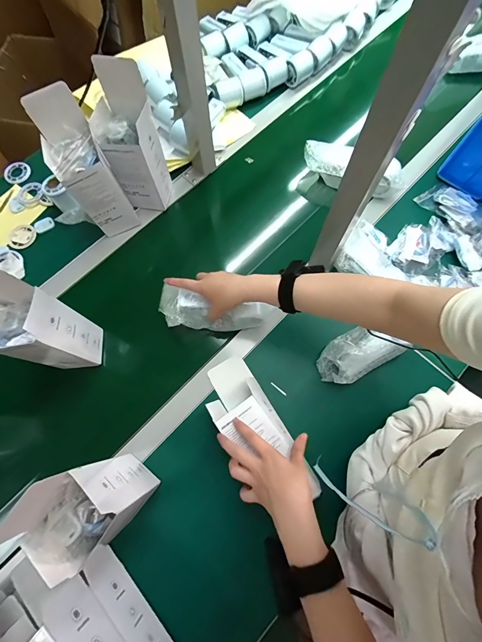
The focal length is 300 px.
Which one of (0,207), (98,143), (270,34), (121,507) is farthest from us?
(270,34)

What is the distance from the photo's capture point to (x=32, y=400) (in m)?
0.71

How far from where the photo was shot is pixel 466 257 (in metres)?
0.58

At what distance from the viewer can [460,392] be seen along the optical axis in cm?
48.0

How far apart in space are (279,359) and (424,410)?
0.25 meters

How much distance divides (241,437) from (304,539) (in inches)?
5.87

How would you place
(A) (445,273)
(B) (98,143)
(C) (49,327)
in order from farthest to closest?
(A) (445,273), (B) (98,143), (C) (49,327)

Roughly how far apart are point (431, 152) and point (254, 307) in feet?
2.46

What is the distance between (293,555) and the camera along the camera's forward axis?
0.33 metres

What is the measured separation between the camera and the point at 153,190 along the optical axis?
597 millimetres

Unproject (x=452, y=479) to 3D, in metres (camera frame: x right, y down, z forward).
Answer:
(0.161, 0.121, 0.231)

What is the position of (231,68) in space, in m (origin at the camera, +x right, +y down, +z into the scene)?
(-0.023, -0.610, 0.734)

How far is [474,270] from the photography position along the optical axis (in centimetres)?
57.3

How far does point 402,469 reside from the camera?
15.01 inches

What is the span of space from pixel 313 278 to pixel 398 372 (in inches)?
9.89

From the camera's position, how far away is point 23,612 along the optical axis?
0.39 meters

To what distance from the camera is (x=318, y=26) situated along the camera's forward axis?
722 mm

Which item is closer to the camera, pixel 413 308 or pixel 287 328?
pixel 413 308

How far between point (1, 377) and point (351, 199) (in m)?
0.79

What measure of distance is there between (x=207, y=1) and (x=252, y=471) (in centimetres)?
155.6

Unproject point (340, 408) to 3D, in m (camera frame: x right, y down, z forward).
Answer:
(0.186, 0.163, 0.567)

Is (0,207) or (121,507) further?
(0,207)

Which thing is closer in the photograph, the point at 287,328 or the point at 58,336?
the point at 58,336
